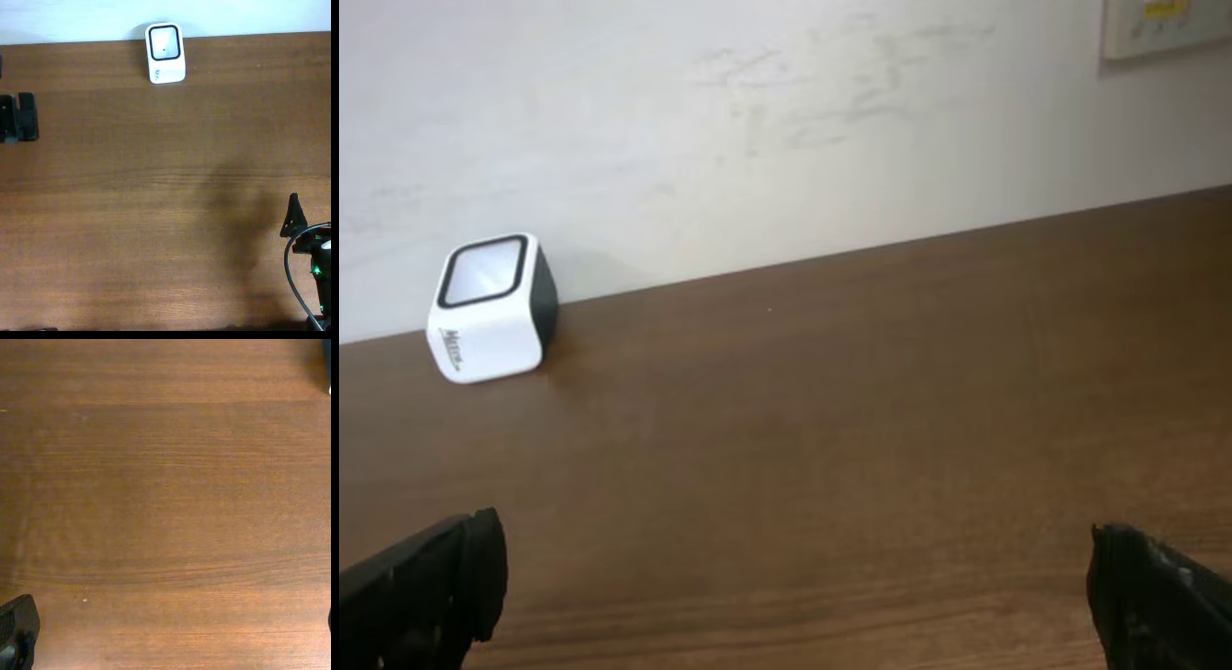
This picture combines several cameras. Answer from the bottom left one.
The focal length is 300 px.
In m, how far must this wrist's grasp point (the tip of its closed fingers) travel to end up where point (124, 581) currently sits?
0.333

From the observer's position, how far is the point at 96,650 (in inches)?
15.73

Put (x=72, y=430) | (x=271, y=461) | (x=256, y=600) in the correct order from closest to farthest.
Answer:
1. (x=256, y=600)
2. (x=271, y=461)
3. (x=72, y=430)

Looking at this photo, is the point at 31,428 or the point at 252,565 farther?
the point at 31,428

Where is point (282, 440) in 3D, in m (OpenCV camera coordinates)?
(0.177, -0.097, 0.439)

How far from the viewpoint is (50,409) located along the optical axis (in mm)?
471

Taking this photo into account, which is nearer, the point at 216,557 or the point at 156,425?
the point at 216,557

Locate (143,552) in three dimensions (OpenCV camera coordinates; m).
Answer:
(-0.031, 0.066, 0.420)

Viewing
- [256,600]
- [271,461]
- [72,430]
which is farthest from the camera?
[72,430]

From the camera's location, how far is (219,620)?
0.396 meters

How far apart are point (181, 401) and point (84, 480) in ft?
0.625

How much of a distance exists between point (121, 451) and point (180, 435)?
9.1 centimetres

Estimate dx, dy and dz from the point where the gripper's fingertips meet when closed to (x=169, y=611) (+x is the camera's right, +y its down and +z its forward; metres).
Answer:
(0.000, 0.111, 0.307)

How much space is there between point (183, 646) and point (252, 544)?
166 mm

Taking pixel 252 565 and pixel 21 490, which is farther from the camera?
pixel 21 490

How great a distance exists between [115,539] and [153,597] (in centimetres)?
9.6

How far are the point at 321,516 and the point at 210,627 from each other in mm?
220

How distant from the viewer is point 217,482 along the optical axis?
0.432 metres

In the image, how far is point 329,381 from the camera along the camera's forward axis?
0.440m

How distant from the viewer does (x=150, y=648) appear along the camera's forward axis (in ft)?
1.298

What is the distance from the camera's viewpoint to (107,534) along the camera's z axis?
42.8 centimetres

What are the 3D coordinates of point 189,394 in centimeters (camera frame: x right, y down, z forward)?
(3.8, -17.1, 46.2)

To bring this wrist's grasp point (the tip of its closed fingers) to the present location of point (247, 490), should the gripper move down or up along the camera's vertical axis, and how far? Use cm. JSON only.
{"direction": "up", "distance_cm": 5.3}

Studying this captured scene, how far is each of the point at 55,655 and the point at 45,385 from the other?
15.58 inches

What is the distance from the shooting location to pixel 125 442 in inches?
17.83

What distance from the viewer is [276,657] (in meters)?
0.383

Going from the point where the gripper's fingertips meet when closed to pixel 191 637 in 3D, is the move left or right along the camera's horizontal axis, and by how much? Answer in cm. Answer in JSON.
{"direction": "right", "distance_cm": 2.9}
